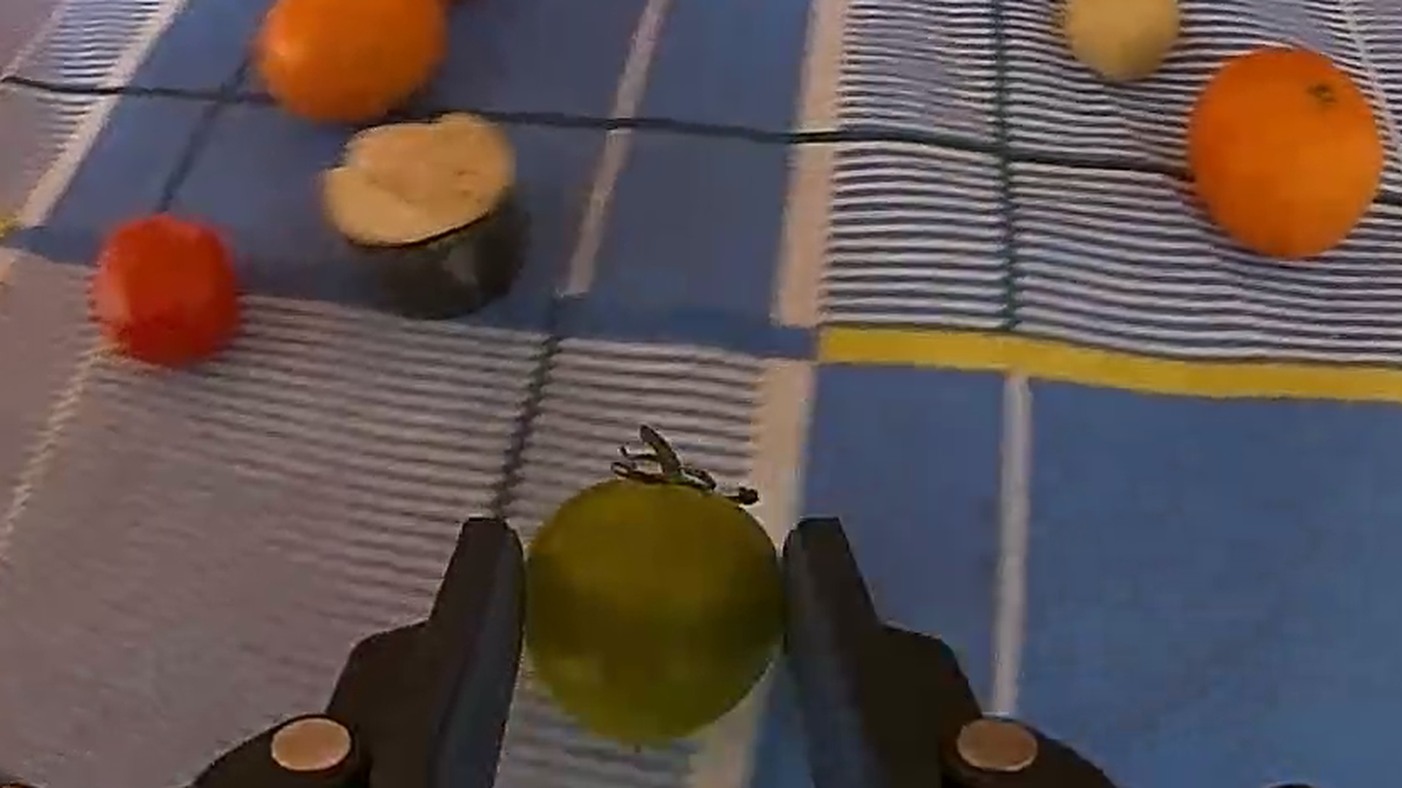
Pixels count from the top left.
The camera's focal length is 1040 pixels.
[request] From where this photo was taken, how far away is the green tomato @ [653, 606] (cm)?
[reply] Around 11.5 cm.
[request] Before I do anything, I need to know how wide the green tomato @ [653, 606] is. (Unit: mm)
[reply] Around 36 mm.
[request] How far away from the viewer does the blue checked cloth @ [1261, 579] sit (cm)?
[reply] Around 13.8 cm.
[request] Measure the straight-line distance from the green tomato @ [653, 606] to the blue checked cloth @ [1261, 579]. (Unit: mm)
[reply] Around 99 mm.
